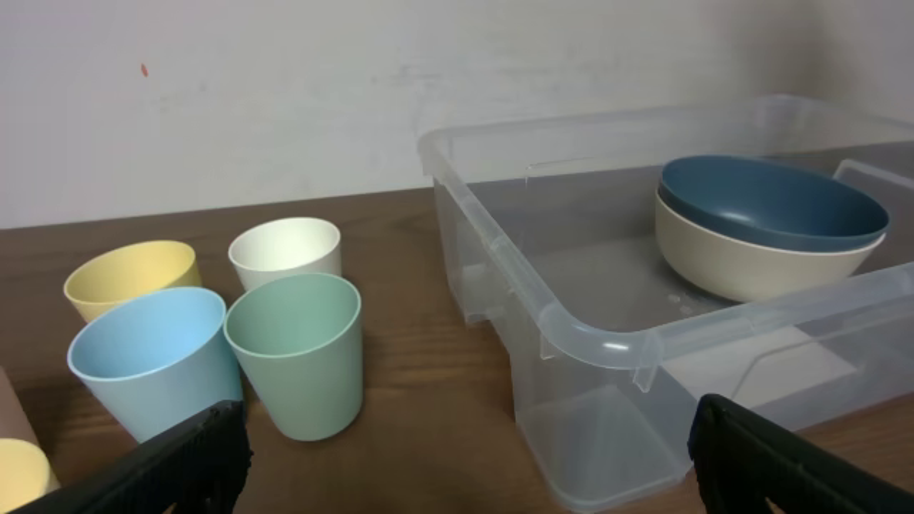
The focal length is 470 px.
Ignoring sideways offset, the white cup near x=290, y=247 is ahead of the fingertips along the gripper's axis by 260mm.
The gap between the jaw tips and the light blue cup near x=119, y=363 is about 265mm.
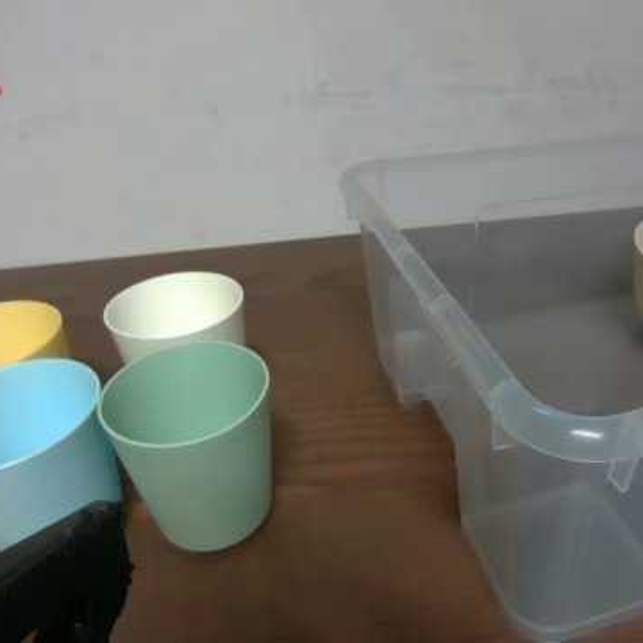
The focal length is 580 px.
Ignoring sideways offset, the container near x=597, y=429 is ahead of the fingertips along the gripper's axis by 63mm.
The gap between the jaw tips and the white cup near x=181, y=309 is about 303mm.
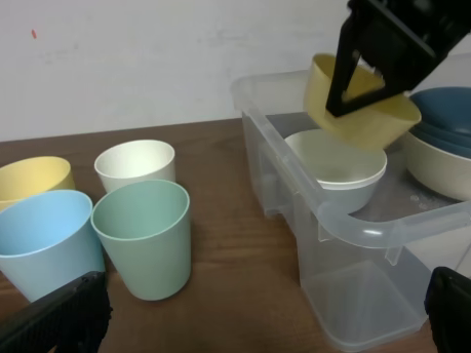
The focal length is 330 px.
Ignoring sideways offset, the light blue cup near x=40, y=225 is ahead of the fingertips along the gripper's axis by 165mm.
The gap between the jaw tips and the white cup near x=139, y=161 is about 305mm.
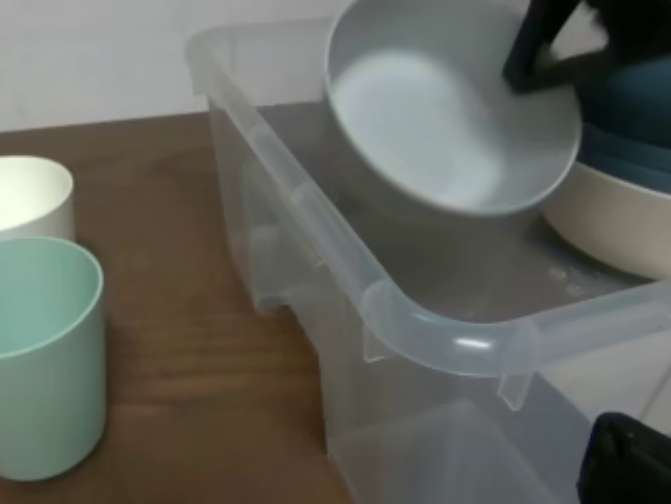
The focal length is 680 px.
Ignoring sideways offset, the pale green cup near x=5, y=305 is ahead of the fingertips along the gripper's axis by 187mm.
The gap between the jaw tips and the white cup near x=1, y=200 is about 303mm.
